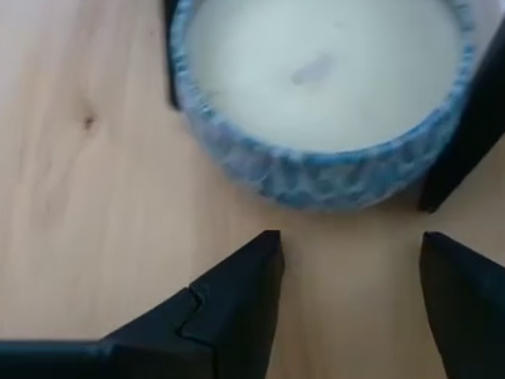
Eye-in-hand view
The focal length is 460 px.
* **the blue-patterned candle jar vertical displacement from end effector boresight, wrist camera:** Up: 0.048 m
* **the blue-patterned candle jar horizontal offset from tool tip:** Left: 0.007 m
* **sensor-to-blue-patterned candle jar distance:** 0.086 m
